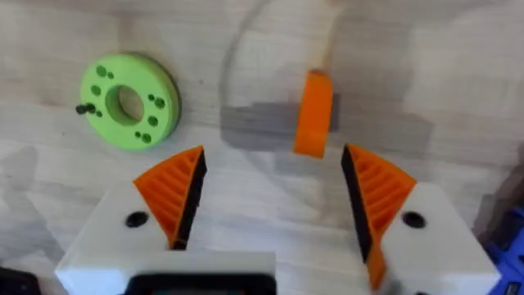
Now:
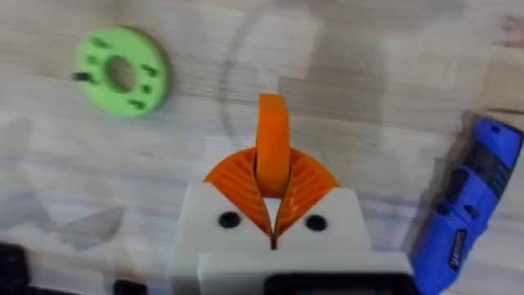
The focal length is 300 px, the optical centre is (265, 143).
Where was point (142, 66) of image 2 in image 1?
[147, 96]
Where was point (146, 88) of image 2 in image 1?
[152, 119]
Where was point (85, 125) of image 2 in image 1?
[91, 156]
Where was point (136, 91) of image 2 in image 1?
[142, 123]
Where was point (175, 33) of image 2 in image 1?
[184, 58]
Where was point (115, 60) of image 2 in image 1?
[121, 89]
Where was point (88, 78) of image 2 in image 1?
[94, 109]
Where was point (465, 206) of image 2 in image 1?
[520, 256]
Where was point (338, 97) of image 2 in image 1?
[369, 127]
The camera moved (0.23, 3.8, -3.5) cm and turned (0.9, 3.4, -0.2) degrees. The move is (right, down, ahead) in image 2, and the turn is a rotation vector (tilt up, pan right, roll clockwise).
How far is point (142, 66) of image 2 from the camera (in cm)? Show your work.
Match in image 1: (147, 96)
Lens distortion: small
Without the rotation = (147, 96) rotated by (-0.9, -3.4, 0.2) degrees = (126, 99)
Parallax in y = 99 - 66 = 33 px
Pixels from centre = 99 - 143 = -44 px
Depth = (focal length × move down - pixels from centre × move ahead) / parallax = (300 × 3.8 - (-44) × (-3.5)) / 33 = (1140 - 154) / 33 = 986 / 33 = 29.9 cm
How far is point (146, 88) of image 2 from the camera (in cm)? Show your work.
Match in image 1: (152, 119)
Lens distortion: small
Without the rotation = (152, 119) rotated by (-0.9, -3.4, 0.2) degrees = (131, 123)
Parallax in y = 123 - 88 = 35 px
Pixels from centre = 123 - 143 = -20 px
Depth = (focal length × move down - pixels from centre × move ahead) / parallax = (300 × 3.8 - (-20) × (-3.5)) / 35 = (1140 - 70) / 35 = 1070 / 35 = 30.6 cm
